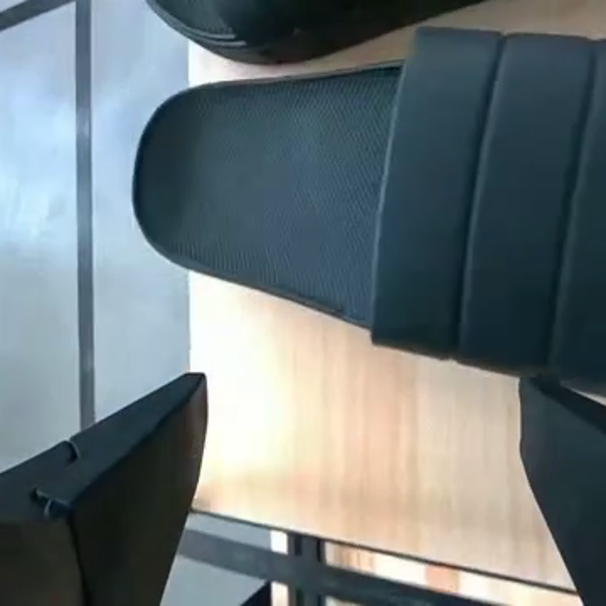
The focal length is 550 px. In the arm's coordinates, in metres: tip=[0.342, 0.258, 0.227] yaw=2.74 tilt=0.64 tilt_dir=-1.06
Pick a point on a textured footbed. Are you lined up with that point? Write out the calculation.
Textured footbed: at (260, 167)
Going straight down, the gripper lands at: (491, 367)
Gap right in the image ≈ -0.069 m
Gap up in the image ≈ 0.071 m
Image right, in the arm's axes = (cos(yaw), sin(yaw)) = (cos(2.74), sin(2.74)) = (-0.920, 0.391)
Image up, in the arm's axes = (-sin(yaw), cos(yaw)) = (-0.391, -0.920)
Move = gap right × image right + gap up × image up = -0.069 × (-0.920, 0.391) + 0.071 × (-0.391, -0.920) = (0.036, -0.092) m
Goal = tip + move = (0.342, 0.258) + (0.036, -0.092) = (0.378, 0.166) m
Length of the move = √(0.036² + (-0.092)²) = 0.099 m
Lined up (within 0.02 m)? 0.099 ≥ 0.02, so no
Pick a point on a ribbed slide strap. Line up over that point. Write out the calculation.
Ribbed slide strap: at (541, 118)
Going straight down, the gripper lands at: (491, 367)
Gap right in the image ≈ 0.027 m
Gap up in the image ≈ 0.064 m
Image right, in the arm's axes = (cos(yaw), sin(yaw)) = (cos(2.74), sin(2.74)) = (-0.920, 0.391)
Image up, in the arm's axes = (-sin(yaw), cos(yaw)) = (-0.391, -0.920)
Move = gap right × image right + gap up × image up = 0.027 × (-0.920, 0.391) + 0.064 × (-0.391, -0.920) = (-0.050, -0.048) m
Goal = tip + move = (0.342, 0.258) + (-0.050, -0.048) = (0.292, 0.210) m
Length of the move = √((-0.050)² + (-0.048)²) = 0.069 m
Lined up to begin with (within 0.02 m)? 0.069 ≥ 0.02, so no
